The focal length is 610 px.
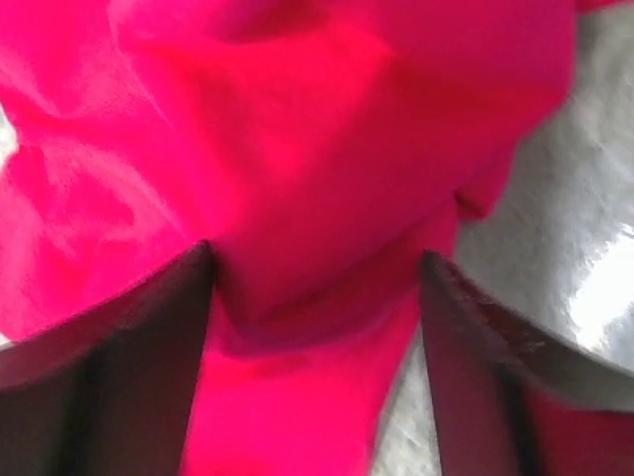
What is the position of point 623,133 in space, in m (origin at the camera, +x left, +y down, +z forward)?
(-0.079, -0.027, 0.153)

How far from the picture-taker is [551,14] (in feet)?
0.404

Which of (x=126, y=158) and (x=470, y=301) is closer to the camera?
(x=470, y=301)

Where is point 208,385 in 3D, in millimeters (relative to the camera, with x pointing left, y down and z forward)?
(31, 42, 182)

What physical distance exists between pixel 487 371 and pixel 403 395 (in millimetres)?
108

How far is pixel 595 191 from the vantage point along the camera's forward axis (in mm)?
158

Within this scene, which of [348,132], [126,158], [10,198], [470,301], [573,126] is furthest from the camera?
[10,198]

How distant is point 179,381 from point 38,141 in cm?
11.0

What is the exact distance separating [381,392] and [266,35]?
10.5 cm

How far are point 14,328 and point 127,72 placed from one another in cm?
9.5

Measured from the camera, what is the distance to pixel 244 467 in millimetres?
188

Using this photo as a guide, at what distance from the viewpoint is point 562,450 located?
5.5 centimetres

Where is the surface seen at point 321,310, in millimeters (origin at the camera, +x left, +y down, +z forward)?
(-1, 18, 155)

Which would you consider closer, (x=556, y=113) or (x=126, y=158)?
(x=556, y=113)

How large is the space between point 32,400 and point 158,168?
11.3 centimetres

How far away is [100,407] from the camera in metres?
0.085

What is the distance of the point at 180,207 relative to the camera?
16.9cm

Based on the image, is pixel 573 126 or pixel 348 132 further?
pixel 573 126

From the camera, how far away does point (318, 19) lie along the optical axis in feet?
0.424

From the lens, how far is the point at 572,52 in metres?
0.134

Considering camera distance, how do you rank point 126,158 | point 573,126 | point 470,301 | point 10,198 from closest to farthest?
1. point 470,301
2. point 573,126
3. point 126,158
4. point 10,198

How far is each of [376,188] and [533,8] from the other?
50 mm

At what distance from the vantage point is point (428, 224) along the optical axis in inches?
6.06
